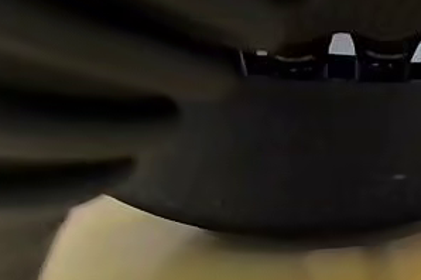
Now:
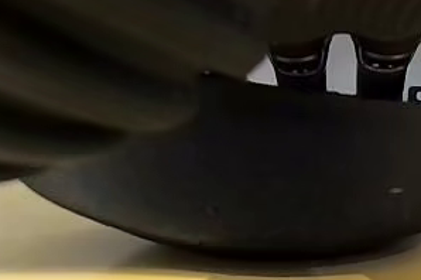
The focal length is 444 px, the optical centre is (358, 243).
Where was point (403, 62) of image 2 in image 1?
on the gripper
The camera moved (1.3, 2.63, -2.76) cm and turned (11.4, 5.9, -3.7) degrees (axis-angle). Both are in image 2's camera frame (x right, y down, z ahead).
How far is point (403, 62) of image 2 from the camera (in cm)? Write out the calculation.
In image 1: it moves with the camera, so can't triangulate
Estimated depth ≈ 14.0 cm
